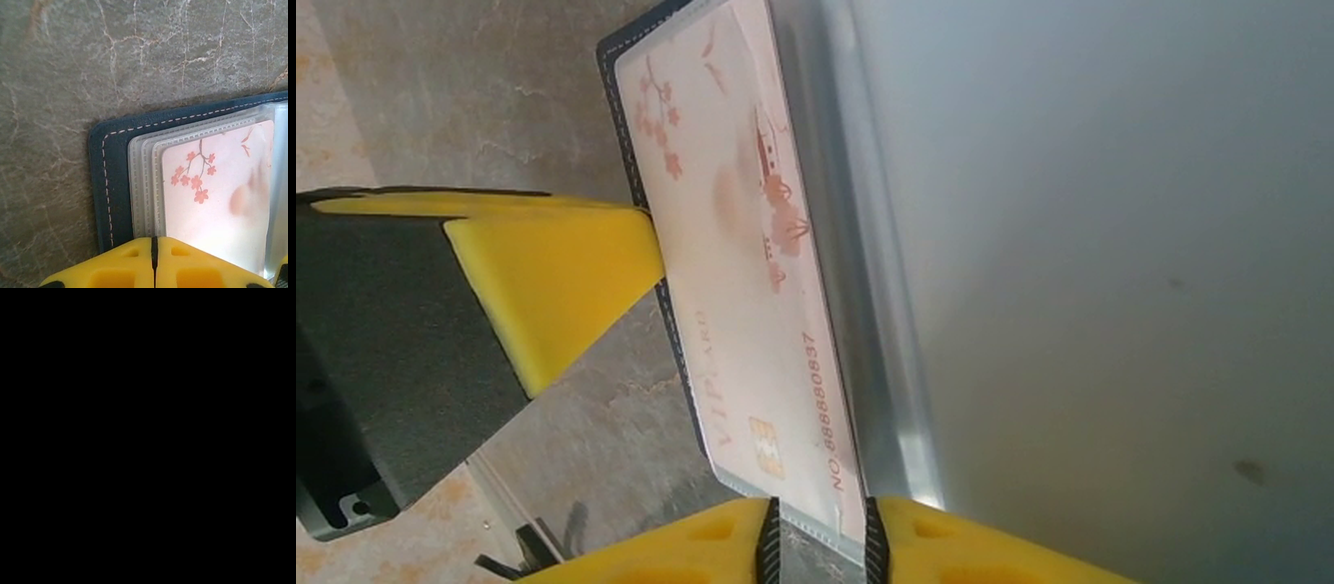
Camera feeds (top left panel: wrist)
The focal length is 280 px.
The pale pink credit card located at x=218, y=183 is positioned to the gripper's right.
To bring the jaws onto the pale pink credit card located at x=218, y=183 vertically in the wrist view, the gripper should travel 1.7 cm up.
